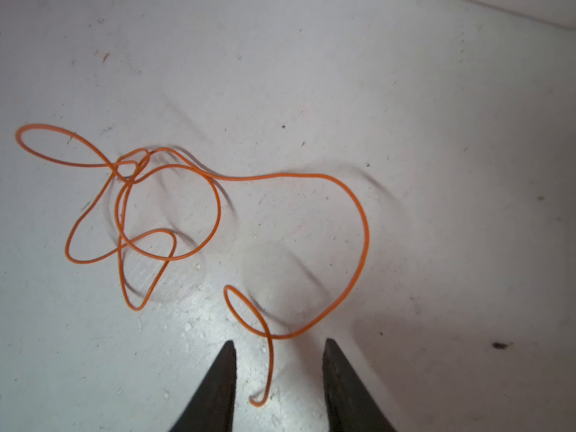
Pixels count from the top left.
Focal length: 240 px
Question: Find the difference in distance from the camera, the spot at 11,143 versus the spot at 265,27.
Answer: The depth of the spot at 11,143 minus the depth of the spot at 265,27 comes out to 39 millimeters.

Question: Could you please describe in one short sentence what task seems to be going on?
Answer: The gripper seems to be about to pick up or handle a thin orange cord.

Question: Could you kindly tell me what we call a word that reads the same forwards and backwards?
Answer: A palindrome

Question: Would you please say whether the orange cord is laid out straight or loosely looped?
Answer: Loosely looped

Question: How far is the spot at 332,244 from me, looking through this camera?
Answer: From the viewpoint of this photo, the spot at 332,244 is 123 millimeters away.

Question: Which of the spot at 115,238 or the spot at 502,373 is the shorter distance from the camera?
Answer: Between the spot at 115,238 and the spot at 502,373, the one that comes first in depth is the spot at 502,373.

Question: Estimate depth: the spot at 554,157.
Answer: The spot at 554,157 is at a depth of 110 millimeters.

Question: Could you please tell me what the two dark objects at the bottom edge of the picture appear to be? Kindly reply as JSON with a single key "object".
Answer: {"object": "gripper fingers"}

